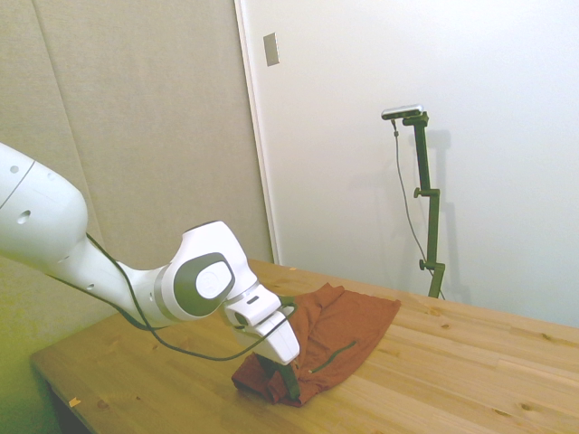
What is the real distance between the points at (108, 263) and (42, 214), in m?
0.174
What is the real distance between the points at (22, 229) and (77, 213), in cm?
5.7
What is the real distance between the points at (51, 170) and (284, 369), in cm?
46.2
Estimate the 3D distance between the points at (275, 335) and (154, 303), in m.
0.187
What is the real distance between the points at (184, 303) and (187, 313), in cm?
1.7
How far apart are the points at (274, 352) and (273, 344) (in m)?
0.024
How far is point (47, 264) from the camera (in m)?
0.416
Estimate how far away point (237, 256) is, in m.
0.591
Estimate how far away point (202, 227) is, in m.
0.573
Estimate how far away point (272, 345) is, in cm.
54.2
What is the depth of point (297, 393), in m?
0.629
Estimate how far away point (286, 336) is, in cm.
55.3
